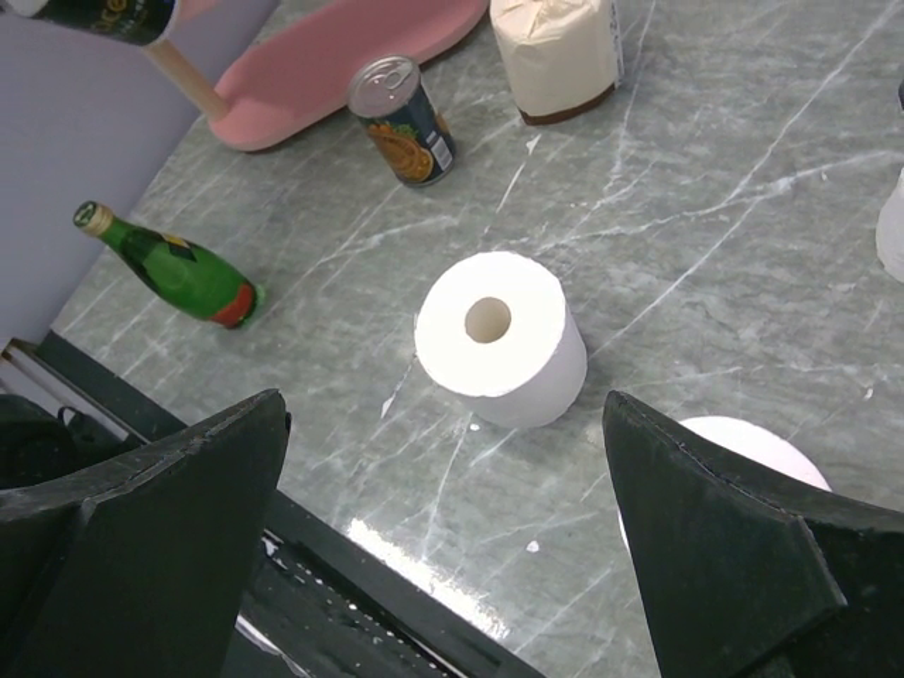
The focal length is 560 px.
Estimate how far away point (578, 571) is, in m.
0.406
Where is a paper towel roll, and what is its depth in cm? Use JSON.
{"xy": [497, 339], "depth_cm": 40.1}
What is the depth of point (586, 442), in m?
0.439
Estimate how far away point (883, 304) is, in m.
0.406
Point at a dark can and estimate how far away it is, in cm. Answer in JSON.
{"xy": [136, 21], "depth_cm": 47.6}
